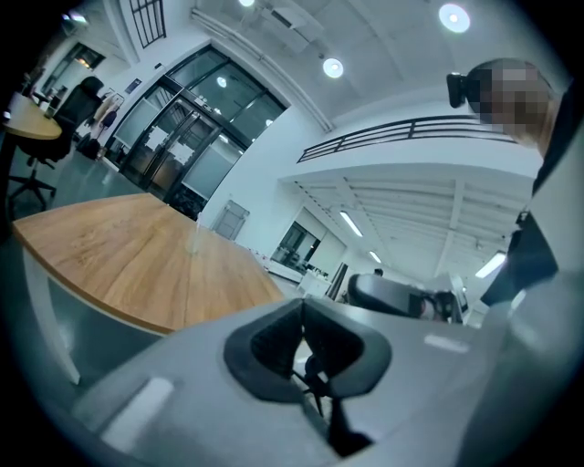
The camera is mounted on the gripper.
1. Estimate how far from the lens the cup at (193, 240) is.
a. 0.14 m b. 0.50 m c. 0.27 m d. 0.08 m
b
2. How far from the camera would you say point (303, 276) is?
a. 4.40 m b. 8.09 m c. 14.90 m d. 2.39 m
a
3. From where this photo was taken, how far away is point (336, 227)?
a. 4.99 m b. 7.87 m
a
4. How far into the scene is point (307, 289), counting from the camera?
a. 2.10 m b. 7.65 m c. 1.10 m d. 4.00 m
d
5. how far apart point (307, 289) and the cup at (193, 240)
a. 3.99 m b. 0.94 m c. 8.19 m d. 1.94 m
a
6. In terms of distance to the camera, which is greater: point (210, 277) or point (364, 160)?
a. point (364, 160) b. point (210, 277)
a
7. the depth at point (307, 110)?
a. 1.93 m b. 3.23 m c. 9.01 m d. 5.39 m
b
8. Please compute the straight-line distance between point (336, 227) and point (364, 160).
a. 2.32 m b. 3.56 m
b
